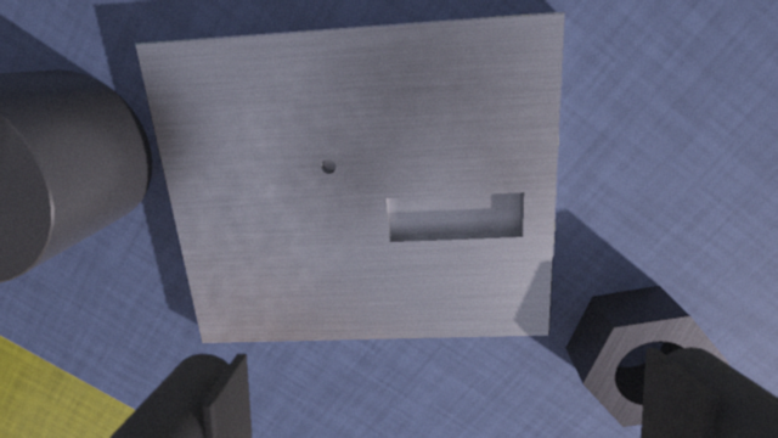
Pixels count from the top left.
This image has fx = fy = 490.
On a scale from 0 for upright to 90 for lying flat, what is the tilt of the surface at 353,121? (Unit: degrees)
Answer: ~90°
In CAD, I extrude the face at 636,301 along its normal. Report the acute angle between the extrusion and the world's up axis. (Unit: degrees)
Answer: ~90°
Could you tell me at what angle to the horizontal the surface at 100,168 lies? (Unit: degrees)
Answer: ~90°
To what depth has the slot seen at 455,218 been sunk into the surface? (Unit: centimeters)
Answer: ~0.6 cm
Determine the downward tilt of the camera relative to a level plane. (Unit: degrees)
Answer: ~70°
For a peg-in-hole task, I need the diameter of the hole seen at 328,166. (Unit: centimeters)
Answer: ~0.5 cm
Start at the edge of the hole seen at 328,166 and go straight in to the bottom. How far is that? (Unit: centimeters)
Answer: ~0.5 cm
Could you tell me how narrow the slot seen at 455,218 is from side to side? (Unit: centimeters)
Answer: ~1.5 cm
